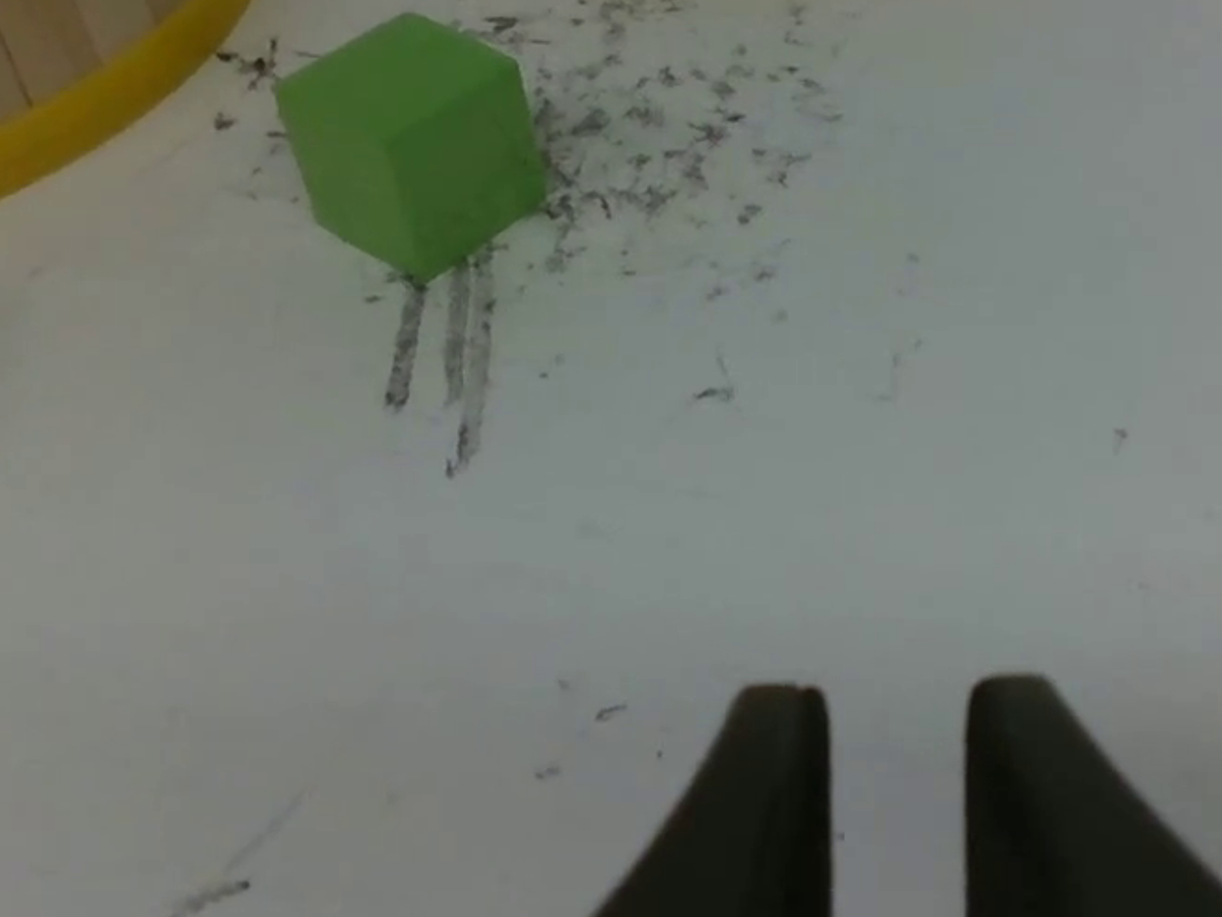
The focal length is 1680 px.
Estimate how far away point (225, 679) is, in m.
0.267
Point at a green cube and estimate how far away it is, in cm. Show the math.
Location: (408, 129)
Edges: (309, 203), (522, 90)
Span in pixels = √((522 − 309)² + (203 − 90)²) = 241 px
True span ≈ 5.0 cm
Depth = focal length × true span / span in pixels = 1680 × 5.0 / 241 = 34.9 cm
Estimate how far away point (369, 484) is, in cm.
29.7
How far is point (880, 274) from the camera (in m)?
0.329
